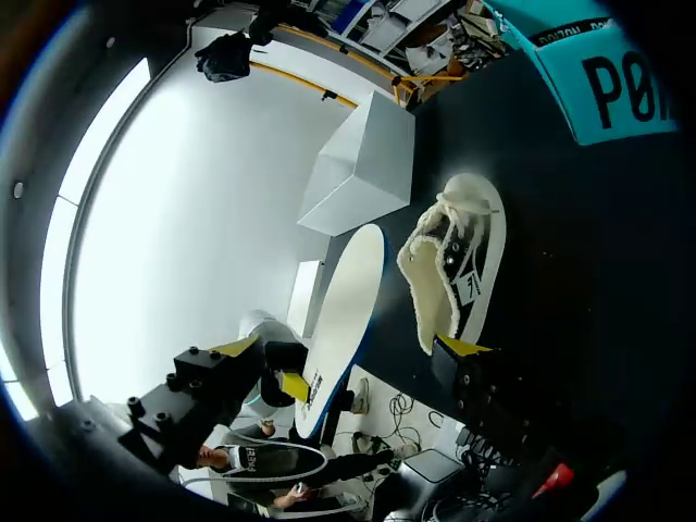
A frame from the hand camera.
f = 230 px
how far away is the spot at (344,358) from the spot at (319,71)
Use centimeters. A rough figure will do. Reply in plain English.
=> Measured point to point, the spot at (319,71) and the spot at (344,358) are 217 cm apart.
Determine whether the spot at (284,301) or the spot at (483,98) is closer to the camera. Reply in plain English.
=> Looking at the spot at (284,301) and the spot at (483,98), the camera sits closer to the spot at (483,98).
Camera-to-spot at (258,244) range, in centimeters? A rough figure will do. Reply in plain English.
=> Judging by eye, the spot at (258,244) is 147 cm from the camera.
